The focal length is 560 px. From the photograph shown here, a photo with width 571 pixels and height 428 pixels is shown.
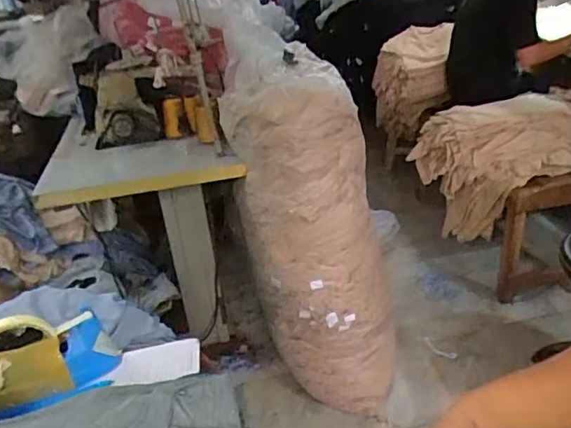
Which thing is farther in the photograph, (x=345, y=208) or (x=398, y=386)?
(x=398, y=386)

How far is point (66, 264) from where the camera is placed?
1.979 m

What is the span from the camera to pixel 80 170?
61.23 inches

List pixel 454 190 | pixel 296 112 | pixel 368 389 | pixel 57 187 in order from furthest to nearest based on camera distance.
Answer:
pixel 454 190, pixel 368 389, pixel 57 187, pixel 296 112

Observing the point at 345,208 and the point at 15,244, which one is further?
the point at 15,244

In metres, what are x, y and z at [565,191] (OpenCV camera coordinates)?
(0.891, -0.071, 1.734)

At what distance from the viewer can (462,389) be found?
1784mm

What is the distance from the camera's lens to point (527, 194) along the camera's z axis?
171.6 centimetres

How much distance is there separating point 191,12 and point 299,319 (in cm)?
93.9

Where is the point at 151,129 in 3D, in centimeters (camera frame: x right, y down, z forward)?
(-39.0, -24.5, 164.5)

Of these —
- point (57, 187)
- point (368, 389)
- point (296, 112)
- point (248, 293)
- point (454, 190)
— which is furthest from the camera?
point (248, 293)

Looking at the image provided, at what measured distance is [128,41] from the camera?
176.8 centimetres

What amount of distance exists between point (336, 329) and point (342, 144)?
20.44 inches

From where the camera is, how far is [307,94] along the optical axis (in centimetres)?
130.7

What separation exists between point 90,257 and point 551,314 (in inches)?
63.71

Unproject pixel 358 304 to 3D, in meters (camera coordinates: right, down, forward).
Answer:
(0.203, 0.252, 1.535)

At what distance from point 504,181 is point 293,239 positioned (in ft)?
2.478

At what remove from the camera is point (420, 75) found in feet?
7.259

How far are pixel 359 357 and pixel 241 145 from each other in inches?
27.82

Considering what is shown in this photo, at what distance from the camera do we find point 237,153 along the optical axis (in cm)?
142.5

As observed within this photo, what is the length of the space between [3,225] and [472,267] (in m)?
1.634

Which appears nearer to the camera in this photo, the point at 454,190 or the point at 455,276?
the point at 454,190

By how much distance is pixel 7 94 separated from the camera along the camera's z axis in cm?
207.8
